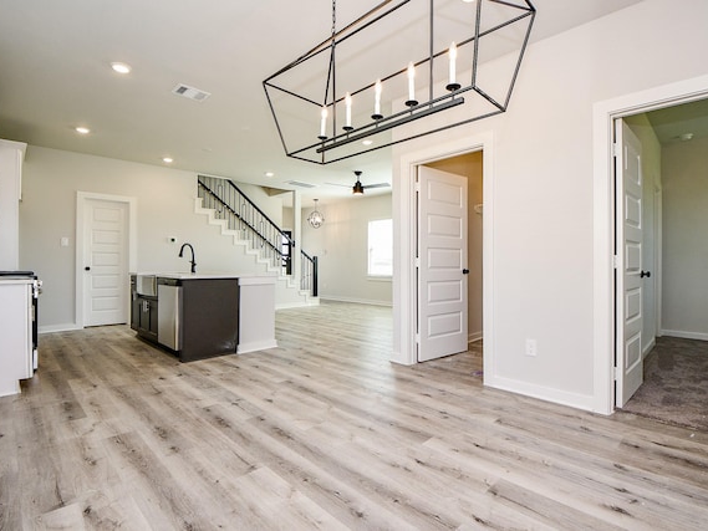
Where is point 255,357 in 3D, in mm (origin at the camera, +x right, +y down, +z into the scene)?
(-1077, 1014, 4305)

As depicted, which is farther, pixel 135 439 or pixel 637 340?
pixel 637 340

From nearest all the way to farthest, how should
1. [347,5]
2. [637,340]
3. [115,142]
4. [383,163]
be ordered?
1. [347,5]
2. [637,340]
3. [115,142]
4. [383,163]

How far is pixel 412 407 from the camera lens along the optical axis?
2.79m

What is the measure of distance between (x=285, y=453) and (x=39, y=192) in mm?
6013

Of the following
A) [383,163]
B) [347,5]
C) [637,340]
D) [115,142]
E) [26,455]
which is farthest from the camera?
[383,163]

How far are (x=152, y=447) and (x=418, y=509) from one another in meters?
1.52

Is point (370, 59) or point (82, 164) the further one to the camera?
point (82, 164)

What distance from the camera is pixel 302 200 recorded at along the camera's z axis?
35.2 ft

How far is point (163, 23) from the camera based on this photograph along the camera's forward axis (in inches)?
110

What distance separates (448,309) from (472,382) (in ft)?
3.47

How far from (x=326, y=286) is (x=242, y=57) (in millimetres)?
8353

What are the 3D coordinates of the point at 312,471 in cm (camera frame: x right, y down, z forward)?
(-20, 102, 193)

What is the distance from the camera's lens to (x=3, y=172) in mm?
4317

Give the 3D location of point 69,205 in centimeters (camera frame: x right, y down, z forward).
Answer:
(-436, -91, 605)

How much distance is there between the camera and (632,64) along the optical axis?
8.29 ft

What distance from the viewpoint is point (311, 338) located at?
535cm

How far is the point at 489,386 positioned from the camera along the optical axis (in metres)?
3.21

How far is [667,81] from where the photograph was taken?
2.39 meters

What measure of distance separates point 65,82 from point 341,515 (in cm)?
440

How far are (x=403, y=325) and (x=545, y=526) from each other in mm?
2501

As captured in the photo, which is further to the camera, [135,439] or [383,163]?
[383,163]

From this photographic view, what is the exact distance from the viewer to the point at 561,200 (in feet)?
9.35
